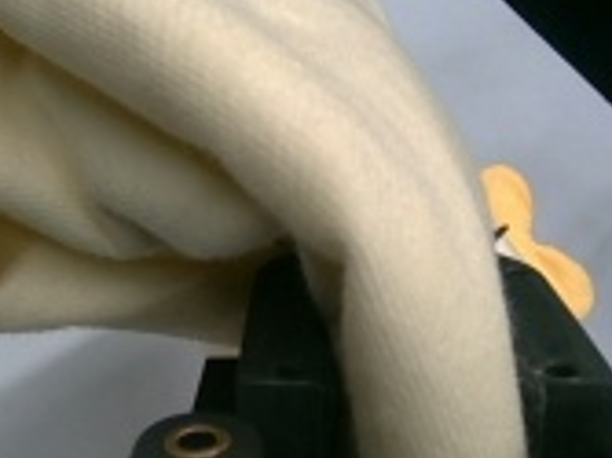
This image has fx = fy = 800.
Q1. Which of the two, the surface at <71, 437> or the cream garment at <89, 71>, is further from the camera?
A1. The surface at <71, 437>

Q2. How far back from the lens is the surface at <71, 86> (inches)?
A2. Around 3.2 in

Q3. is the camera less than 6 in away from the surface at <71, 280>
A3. Yes

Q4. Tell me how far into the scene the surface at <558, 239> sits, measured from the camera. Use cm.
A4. Around 39.8 cm

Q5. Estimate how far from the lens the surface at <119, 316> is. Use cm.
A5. Around 10.1 cm

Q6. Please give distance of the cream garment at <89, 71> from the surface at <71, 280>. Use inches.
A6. Around 1.2 in

